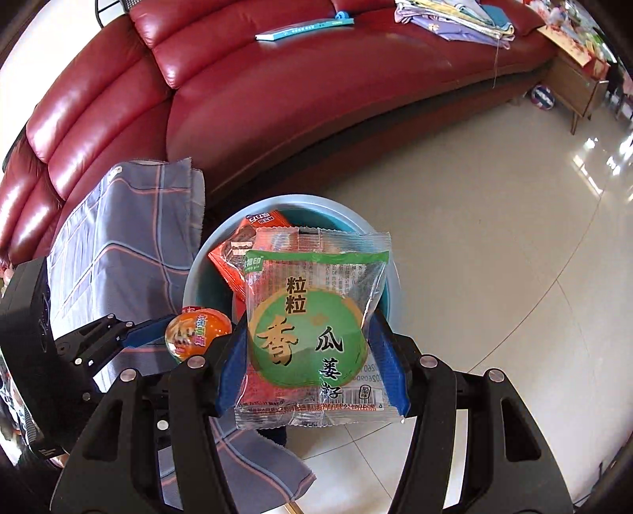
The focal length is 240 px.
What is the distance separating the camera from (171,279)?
0.366 metres

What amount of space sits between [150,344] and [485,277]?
767mm

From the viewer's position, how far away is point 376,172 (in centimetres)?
76.1

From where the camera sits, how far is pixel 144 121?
23.26 inches

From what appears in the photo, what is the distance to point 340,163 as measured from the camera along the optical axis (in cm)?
58.5

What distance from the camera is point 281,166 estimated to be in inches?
19.71

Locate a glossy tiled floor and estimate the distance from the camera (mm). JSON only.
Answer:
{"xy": [494, 237], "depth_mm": 590}

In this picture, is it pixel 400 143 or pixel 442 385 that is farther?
pixel 400 143

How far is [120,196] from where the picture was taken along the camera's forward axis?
316 millimetres

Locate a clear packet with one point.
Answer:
(312, 331)

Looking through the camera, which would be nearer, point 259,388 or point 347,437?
point 259,388

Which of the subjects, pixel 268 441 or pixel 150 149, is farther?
pixel 150 149

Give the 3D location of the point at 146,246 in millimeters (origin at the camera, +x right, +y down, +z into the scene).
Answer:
(-281, -15, 342)

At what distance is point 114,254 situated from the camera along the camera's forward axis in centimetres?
25.8

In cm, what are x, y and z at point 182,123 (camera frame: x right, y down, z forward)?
(-30.1, -30.4, 44.7)

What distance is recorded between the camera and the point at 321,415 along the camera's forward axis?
0.091m

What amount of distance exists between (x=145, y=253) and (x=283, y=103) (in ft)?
1.208

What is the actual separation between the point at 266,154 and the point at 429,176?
1.825ft

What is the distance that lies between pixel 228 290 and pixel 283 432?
47.1cm
